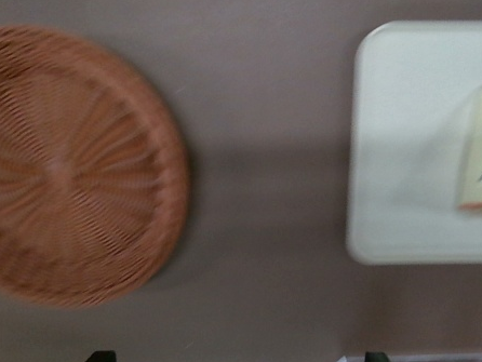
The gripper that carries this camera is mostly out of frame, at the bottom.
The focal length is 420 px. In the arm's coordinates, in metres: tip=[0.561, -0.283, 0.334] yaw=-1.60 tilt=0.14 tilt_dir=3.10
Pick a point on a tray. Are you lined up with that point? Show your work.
Tray: pixel (402, 153)
Spot straight below the gripper: (263, 181)
Gap right in the picture ≈ 0.157 m
Gap up in the picture ≈ 0.032 m
Picture right, in the arm's axes = (cos(yaw), sin(yaw)) = (cos(-1.60), sin(-1.60)) = (-0.029, -1.000)
Picture up, in the arm's axes = (-sin(yaw), cos(yaw)) = (1.000, -0.029)
Move = gap right * picture right + gap up * picture up = 0.157 * (-0.029, -1.000) + 0.032 * (1.000, -0.029) = (0.027, -0.158) m
New position = tip + move = (0.561, -0.283) + (0.027, -0.158) = (0.588, -0.441) m
Distance to move = sqrt(0.027^2 + (-0.158)^2) = 0.160 m
Lined up (within 0.02 m)? 0.160 >= 0.02, so no
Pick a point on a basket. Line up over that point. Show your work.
Basket: pixel (44, 164)
Spot straight below the gripper: (263, 181)
Gap right in the picture ≈ -0.246 m
Gap up in the picture ≈ 0.022 m
Picture right, in the arm's axes = (cos(yaw), sin(yaw)) = (cos(-1.60), sin(-1.60)) = (-0.029, -1.000)
Picture up, in the arm's axes = (-sin(yaw), cos(yaw)) = (1.000, -0.029)
Move = gap right * picture right + gap up * picture up = -0.246 * (-0.029, -1.000) + 0.022 * (1.000, -0.029) = (0.029, 0.245) m
New position = tip + move = (0.561, -0.283) + (0.029, 0.245) = (0.590, -0.038) m
Distance to move = sqrt(0.029^2 + 0.245^2) = 0.247 m
Already lined up (within 0.02 m)? 0.247 >= 0.02, so no
